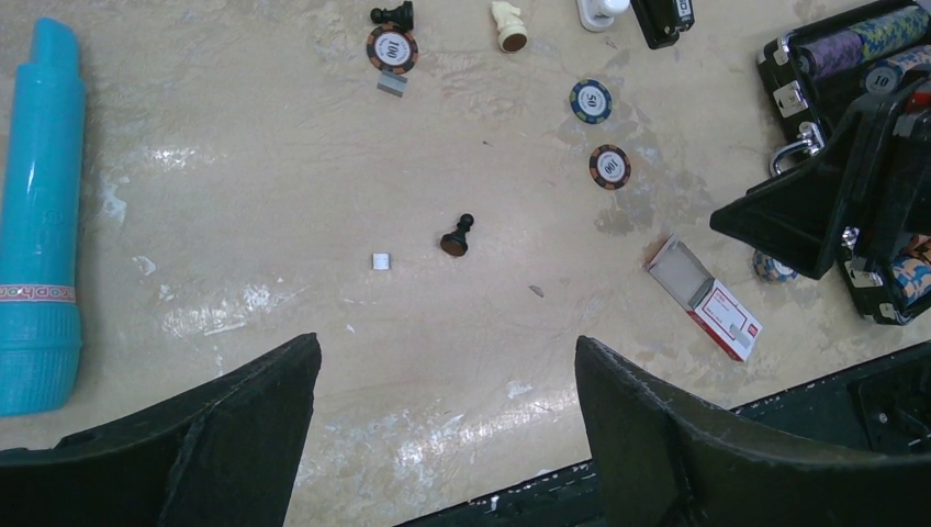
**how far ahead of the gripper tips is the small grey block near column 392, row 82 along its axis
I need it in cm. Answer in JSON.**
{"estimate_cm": 26.5}

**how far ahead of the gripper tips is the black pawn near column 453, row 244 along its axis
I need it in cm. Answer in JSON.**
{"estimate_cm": 16.4}

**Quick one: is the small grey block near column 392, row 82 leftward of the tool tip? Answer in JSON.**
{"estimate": true}

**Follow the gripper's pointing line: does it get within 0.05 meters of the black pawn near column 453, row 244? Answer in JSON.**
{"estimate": false}

